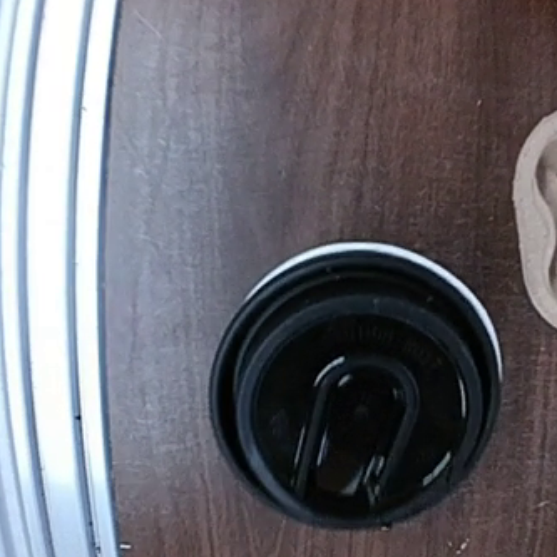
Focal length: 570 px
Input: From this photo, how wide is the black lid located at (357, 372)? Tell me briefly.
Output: The real width of the black lid located at (357, 372) is roughly 8.6 centimeters.
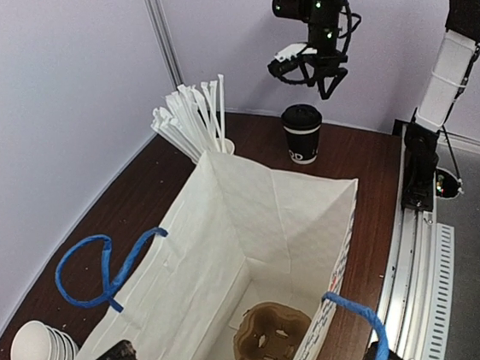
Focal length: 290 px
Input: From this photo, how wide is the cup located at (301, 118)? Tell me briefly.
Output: The real width of the cup located at (301, 118) is roughly 7.2 centimeters.
